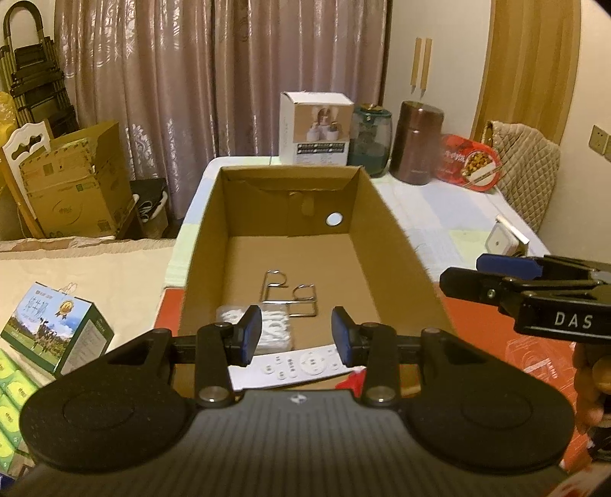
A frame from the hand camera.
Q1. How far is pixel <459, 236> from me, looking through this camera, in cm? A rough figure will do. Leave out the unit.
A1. 50

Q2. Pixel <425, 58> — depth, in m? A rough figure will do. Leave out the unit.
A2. 0.86

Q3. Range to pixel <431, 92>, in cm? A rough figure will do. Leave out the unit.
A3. 89

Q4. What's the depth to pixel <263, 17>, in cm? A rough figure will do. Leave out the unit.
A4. 108

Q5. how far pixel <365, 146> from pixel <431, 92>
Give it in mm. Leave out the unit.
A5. 564

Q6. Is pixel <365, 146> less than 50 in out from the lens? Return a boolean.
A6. True

